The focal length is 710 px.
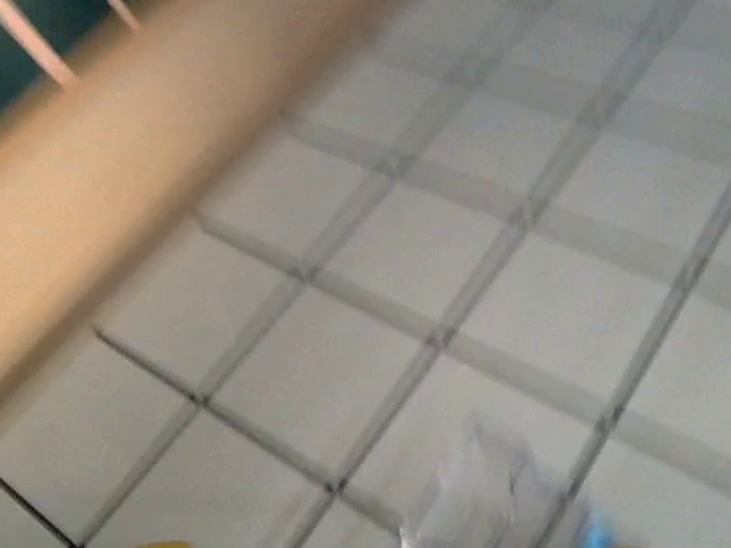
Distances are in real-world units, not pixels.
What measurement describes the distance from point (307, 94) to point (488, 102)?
0.459ft

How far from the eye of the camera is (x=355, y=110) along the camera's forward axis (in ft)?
1.732

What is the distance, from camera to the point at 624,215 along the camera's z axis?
0.420 metres

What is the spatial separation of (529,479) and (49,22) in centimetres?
35.4

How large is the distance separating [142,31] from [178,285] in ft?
0.518

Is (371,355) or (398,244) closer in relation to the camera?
(371,355)

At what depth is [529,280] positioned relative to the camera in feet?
1.335

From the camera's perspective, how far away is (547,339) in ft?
1.251

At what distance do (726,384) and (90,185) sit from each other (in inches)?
15.17

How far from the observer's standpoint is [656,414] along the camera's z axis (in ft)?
1.126

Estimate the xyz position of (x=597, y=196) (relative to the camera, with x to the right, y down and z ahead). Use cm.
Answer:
(14.2, -4.7, 43.3)

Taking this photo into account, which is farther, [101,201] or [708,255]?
[101,201]

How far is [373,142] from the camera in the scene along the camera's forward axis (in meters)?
0.503

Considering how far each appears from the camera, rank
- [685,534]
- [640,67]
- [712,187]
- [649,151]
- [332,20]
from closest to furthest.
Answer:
[685,534], [712,187], [649,151], [640,67], [332,20]

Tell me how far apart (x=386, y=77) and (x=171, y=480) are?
329 mm

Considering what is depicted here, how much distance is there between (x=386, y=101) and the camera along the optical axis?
526 millimetres

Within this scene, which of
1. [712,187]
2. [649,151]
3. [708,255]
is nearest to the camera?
[708,255]

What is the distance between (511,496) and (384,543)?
0.065 m

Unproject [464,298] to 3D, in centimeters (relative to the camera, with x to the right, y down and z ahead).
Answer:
(5.8, 1.4, 40.9)

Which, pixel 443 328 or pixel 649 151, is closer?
pixel 443 328

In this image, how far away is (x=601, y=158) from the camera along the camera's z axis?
451 millimetres

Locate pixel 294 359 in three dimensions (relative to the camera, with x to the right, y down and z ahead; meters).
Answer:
(-0.041, 0.049, 0.408)

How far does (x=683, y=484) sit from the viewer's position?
1.050ft
